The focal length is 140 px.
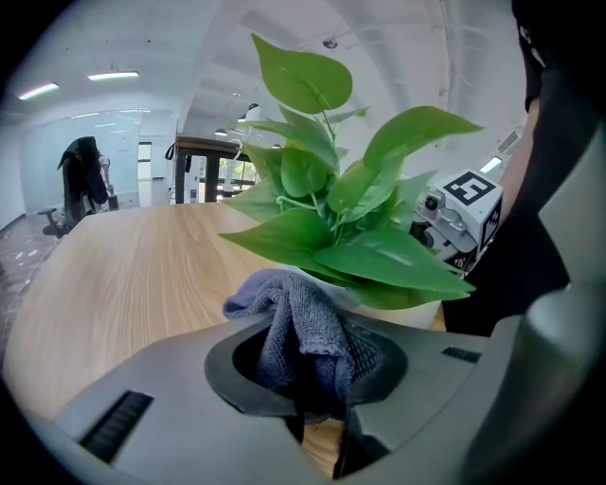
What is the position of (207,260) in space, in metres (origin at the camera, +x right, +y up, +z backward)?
(-0.172, -0.032, -0.237)

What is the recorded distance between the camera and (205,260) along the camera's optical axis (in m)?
0.234

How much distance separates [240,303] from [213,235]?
266mm

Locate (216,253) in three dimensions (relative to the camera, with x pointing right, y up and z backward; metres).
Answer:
(-0.168, -0.021, -0.260)

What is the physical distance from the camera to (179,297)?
0.152 m

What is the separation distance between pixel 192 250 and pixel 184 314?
0.500ft

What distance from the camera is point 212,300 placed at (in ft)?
0.548

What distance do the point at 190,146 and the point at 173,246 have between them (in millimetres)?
517

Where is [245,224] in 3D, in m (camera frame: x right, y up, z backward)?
(-0.166, 0.054, -0.413)

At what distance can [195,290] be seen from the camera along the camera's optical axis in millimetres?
172

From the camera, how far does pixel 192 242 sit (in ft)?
0.892

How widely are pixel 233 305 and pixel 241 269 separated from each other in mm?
127

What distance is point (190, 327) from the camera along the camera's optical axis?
125 millimetres

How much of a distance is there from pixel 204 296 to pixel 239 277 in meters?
0.064

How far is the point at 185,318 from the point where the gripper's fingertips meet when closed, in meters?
0.153

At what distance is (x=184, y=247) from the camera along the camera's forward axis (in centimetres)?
24.7

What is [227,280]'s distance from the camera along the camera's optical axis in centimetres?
20.7

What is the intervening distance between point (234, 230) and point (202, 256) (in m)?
0.137

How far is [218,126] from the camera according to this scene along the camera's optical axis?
3.996 metres
